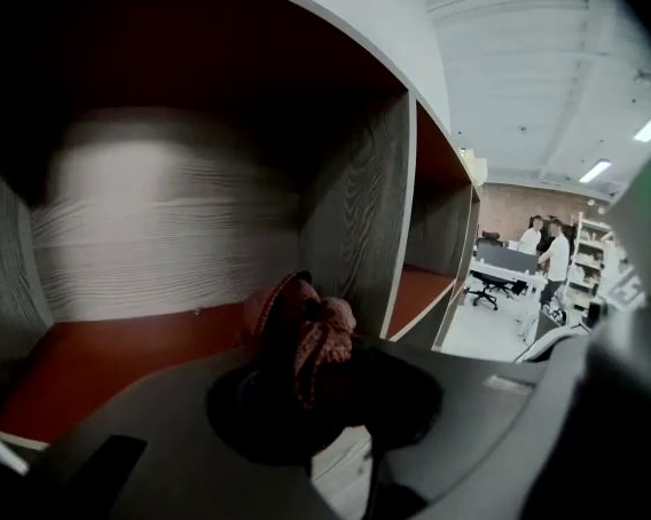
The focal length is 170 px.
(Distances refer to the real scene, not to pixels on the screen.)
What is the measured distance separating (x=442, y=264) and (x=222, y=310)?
41.9cm

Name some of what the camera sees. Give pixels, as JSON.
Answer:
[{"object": "bunched reddish-brown cloth", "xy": [302, 321]}]

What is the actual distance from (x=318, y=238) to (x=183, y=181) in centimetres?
14.6

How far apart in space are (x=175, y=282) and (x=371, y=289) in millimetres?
185

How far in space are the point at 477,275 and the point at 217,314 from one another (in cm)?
317.2

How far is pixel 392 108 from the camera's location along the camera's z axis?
0.096 m

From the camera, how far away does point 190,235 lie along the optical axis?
0.139 metres

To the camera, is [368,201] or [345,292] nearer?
[368,201]

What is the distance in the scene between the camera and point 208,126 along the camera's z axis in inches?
4.59

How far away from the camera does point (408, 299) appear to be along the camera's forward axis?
23.5 centimetres

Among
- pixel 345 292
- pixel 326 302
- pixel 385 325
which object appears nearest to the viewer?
pixel 326 302

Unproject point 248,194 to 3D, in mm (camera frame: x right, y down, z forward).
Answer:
(-81, -69, 164)

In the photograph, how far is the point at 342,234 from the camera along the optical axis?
0.157 m

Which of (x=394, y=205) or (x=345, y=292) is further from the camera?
(x=345, y=292)

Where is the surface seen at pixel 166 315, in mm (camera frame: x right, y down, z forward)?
(-159, 59, 133)

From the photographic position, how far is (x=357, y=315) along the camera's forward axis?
0.153 meters

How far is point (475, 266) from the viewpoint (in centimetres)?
210.2

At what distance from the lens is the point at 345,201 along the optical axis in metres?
0.148
